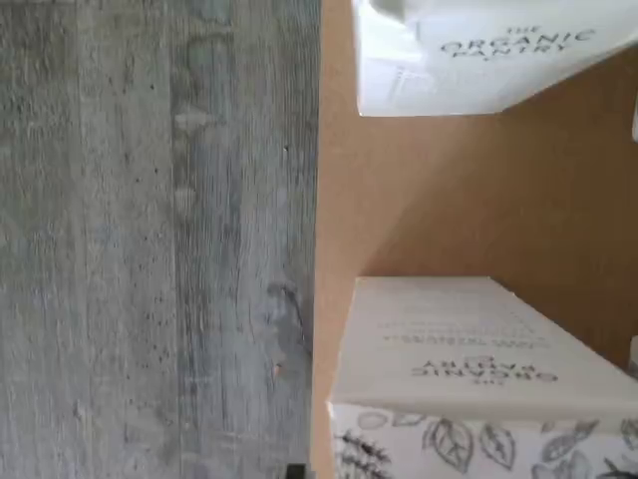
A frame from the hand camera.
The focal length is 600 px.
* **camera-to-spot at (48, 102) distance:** 36.3 cm.
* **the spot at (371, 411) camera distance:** 11.1 cm.
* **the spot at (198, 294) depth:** 37.4 cm.
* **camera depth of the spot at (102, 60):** 35.9 cm.
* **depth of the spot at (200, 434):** 38.5 cm.
